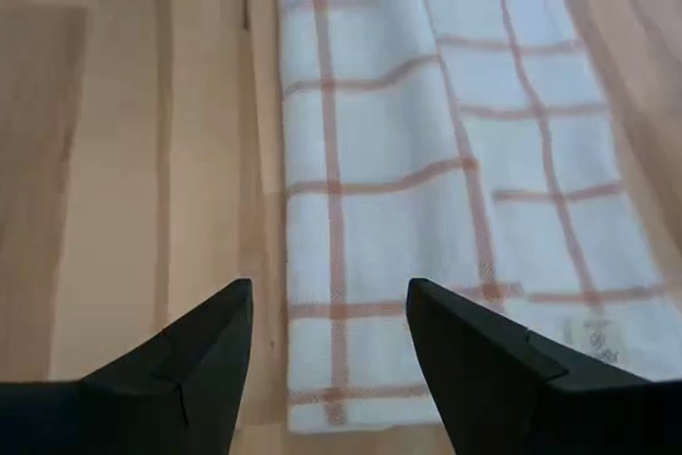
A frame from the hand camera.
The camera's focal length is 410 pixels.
The cloth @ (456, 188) or the small white label: which one is nearer the fingertips? the cloth
